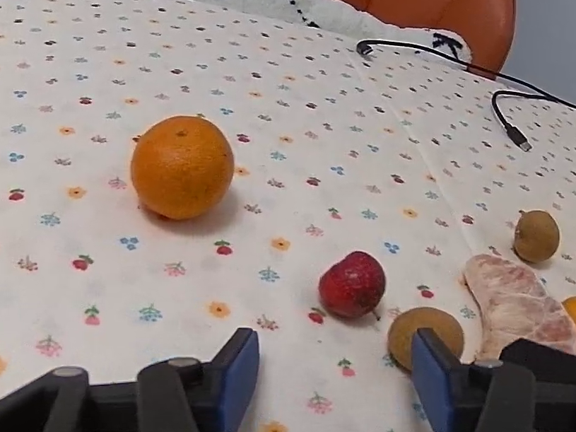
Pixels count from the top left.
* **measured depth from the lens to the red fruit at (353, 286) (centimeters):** 19
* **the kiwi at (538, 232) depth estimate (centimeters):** 26
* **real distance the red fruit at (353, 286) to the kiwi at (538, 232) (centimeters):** 13
